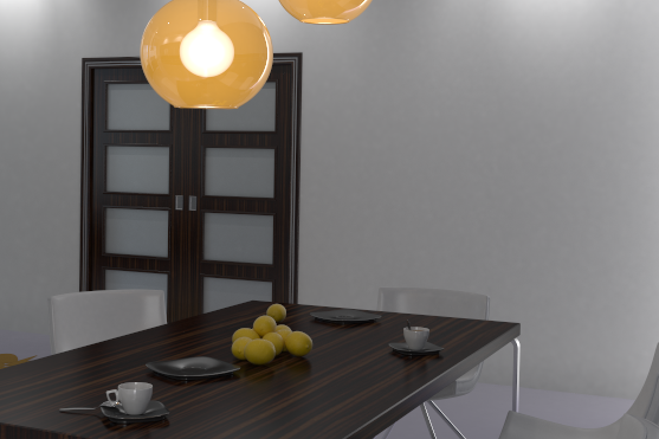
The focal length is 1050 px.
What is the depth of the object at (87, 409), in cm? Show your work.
Edge pixels: (59, 408), (122, 408)
Real size ≈ 15.2 cm
Size in the image = 122 − 59 = 63 px
Depth = focal length × real size / size in the image = 1050 × 15.2 / 63 = 253.3 cm
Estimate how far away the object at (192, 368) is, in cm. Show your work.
Edge pixels: (154, 373), (235, 364)
Real size ≈ 23.0 cm
Size in the image = √((235 − 154)² + (373 − 364)²) = 81 px
Depth = focal length × real size / size in the image = 1050 × 23.0 / 81 = 298.1 cm
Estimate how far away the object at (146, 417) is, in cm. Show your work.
Edge pixels: (101, 413), (168, 411)
Real size ≈ 15.9 cm
Size in the image = √((168 − 101)² + (413 − 411)²) = 67 px
Depth = focal length × real size / size in the image = 1050 × 15.9 / 67 = 249.2 cm
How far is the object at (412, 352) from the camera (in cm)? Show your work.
Edge pixels: (390, 347), (442, 348)
Real size ≈ 16.6 cm
Size in the image = √((442 − 390)² + (348 − 347)²) = 52 px
Depth = focal length × real size / size in the image = 1050 × 16.6 / 52 = 335.2 cm
